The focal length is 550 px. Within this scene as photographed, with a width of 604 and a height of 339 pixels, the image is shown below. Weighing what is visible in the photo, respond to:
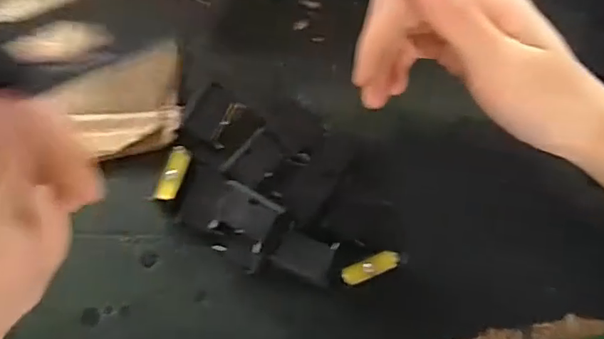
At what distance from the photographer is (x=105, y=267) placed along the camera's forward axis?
31.6 cm

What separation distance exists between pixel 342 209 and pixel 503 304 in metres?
0.107

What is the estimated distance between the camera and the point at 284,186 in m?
0.318

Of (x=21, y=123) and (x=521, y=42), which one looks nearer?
(x=21, y=123)

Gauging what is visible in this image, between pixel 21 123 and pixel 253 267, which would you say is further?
pixel 253 267

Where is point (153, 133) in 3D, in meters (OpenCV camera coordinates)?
(-0.088, -0.021, 0.326)

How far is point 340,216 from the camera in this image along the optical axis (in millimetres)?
309

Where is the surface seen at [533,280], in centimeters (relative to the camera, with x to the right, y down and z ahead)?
(13.2, 6.3, 31.4)

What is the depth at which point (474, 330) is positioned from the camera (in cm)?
31.3

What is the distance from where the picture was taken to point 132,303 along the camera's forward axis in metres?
0.315

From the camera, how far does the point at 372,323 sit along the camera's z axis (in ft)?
1.006

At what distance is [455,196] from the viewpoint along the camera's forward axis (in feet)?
1.062

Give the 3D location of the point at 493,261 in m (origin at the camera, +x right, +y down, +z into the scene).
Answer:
(0.111, 0.053, 0.320)

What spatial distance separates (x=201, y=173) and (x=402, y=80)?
133mm

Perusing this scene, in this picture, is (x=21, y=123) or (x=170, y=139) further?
(x=170, y=139)

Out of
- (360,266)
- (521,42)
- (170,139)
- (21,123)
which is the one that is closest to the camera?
(21,123)

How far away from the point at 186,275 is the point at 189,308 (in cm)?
1.9

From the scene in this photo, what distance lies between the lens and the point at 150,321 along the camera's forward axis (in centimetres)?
31.5

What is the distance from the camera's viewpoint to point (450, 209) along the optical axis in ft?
1.061

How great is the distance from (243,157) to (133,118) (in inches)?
2.83

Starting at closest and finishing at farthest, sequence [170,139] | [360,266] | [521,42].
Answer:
1. [521,42]
2. [360,266]
3. [170,139]

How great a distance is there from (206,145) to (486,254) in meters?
0.176

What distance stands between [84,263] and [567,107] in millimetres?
261
